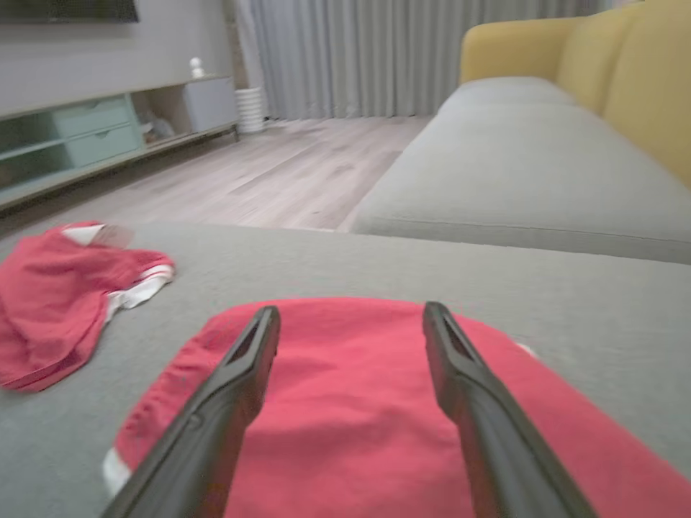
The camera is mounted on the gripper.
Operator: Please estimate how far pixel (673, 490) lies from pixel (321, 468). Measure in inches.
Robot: 5.2in
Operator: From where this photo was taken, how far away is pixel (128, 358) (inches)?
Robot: 10.3in
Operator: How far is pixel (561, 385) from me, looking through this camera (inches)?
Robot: 6.1in
